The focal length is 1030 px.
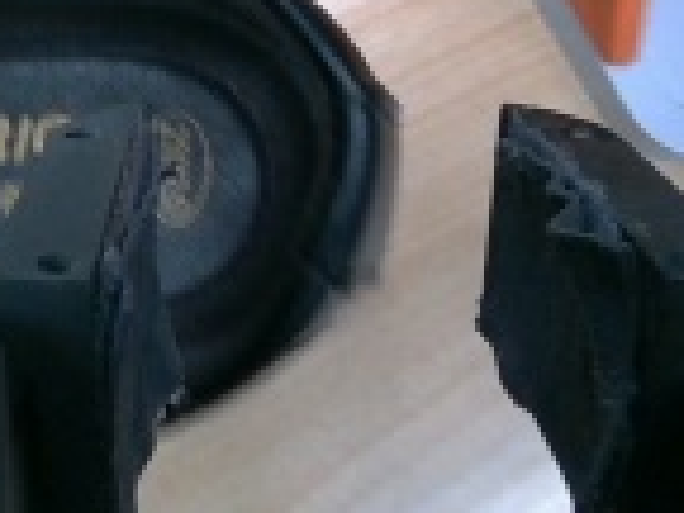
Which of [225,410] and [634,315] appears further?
[225,410]

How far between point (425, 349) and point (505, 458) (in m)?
0.030

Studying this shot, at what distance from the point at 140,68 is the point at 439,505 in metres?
0.113

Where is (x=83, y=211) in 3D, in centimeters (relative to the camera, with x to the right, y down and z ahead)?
(-2.2, -0.4, 8.5)

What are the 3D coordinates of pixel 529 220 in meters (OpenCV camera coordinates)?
(0.018, -0.004, 0.104)

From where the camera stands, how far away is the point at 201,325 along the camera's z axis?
213 millimetres

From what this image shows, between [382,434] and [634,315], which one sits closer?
[634,315]

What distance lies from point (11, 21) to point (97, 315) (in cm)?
13.9

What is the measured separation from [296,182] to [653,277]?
0.443 feet

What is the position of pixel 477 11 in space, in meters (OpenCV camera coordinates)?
(0.029, -0.053, 0.225)

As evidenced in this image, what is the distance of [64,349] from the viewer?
0.076 meters

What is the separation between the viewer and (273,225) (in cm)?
21.1

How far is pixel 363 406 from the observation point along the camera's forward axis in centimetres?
22.5

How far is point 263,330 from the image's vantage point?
21.7 cm

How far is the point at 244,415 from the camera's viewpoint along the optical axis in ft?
0.722

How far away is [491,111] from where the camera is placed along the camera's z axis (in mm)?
228

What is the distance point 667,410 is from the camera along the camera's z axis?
0.083 metres

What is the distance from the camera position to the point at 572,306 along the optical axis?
0.092 meters

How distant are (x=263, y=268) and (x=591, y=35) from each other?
0.272ft

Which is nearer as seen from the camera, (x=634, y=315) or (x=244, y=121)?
(x=634, y=315)

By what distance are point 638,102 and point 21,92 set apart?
0.418 feet
